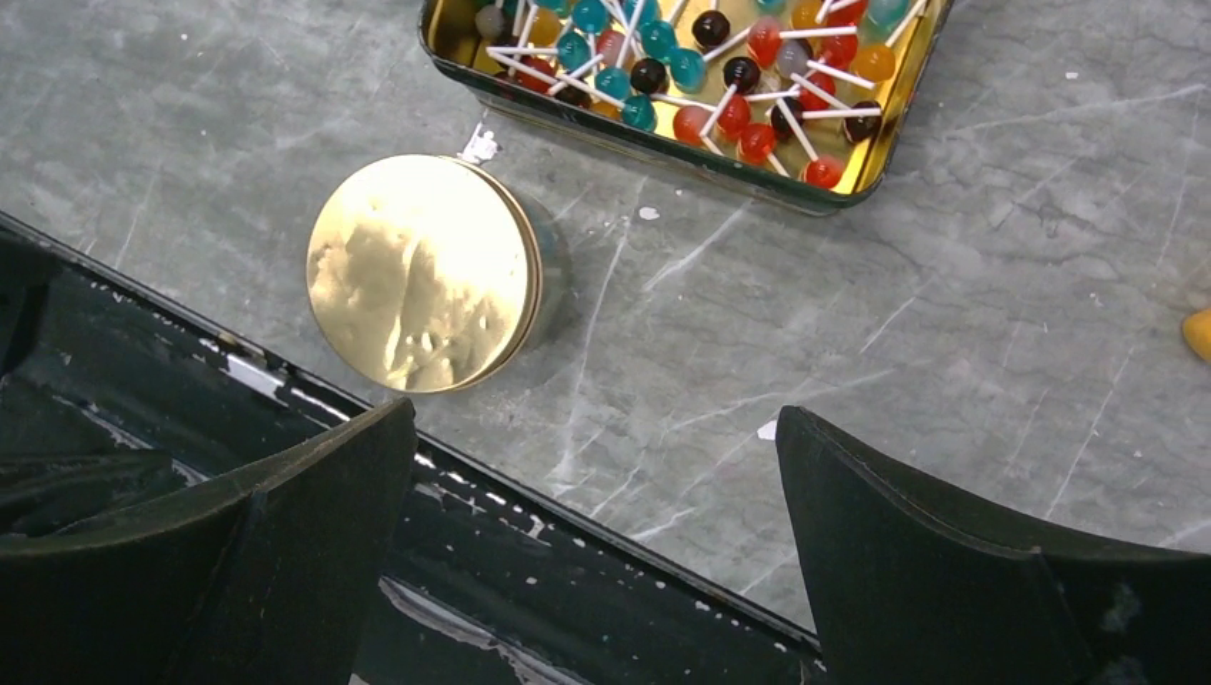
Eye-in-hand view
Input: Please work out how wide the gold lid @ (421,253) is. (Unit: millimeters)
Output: 84 mm
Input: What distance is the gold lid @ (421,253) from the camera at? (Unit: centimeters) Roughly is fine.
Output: 21 cm
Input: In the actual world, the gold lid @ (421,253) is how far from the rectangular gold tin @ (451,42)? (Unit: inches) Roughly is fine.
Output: 3 in
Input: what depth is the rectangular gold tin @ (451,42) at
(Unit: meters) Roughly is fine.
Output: 0.24 m
